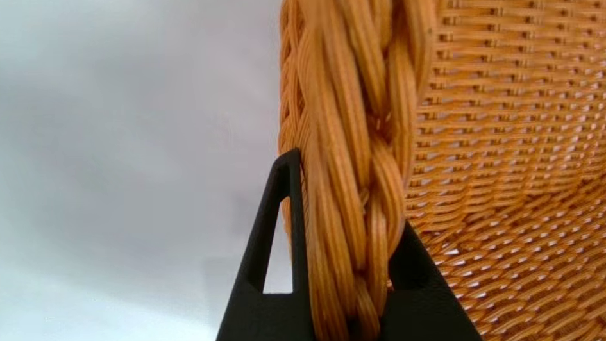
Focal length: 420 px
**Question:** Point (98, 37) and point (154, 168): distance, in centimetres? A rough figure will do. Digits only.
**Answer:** 6

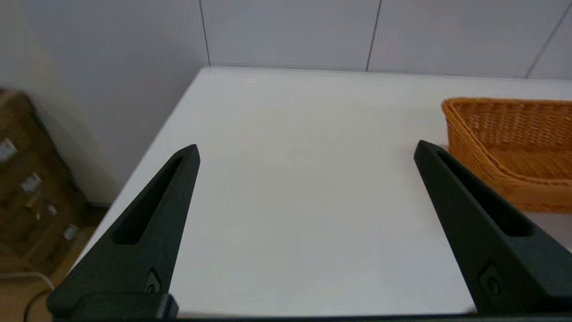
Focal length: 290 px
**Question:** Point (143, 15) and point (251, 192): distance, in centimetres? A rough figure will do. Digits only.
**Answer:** 50

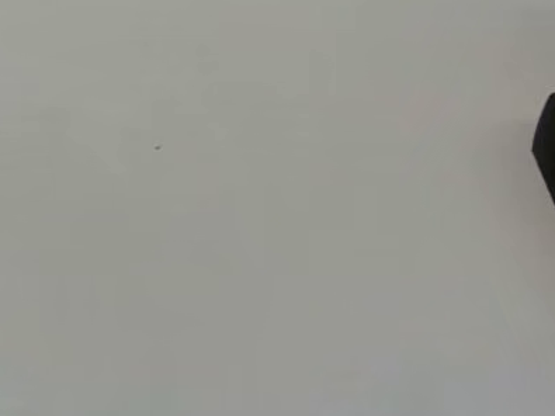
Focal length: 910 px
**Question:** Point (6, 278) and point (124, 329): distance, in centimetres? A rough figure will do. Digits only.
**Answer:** 5

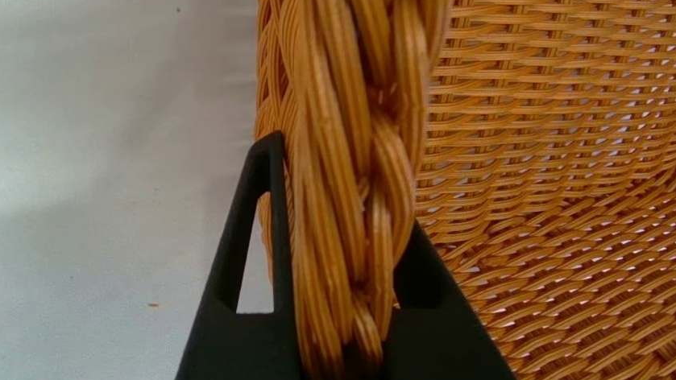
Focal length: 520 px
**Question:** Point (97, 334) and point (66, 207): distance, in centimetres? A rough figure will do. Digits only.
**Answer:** 5

